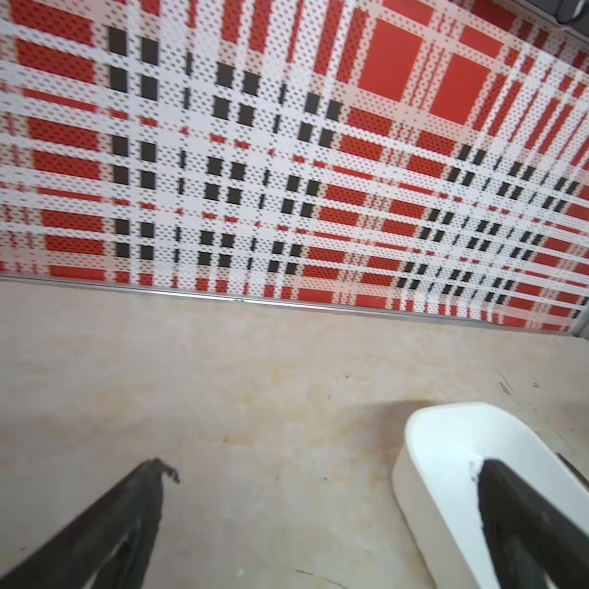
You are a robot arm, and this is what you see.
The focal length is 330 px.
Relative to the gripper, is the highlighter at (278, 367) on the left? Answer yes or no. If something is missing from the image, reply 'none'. none
